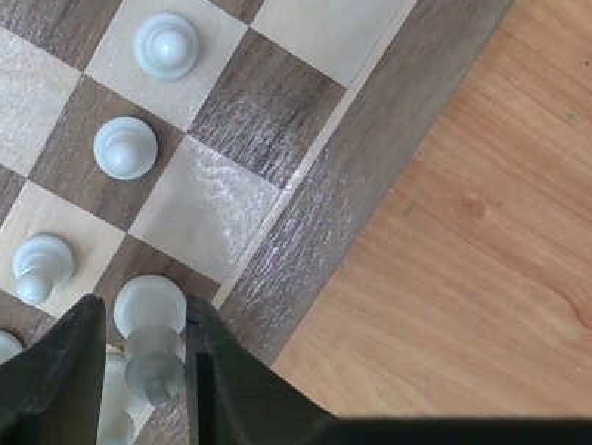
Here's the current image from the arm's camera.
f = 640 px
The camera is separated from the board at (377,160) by 175 millimetres.
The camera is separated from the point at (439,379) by 226 millimetres.
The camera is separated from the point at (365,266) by 209 millimetres.
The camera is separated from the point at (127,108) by 155 millimetres.
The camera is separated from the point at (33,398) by 80 millimetres.
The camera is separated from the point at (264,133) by 165 millimetres.
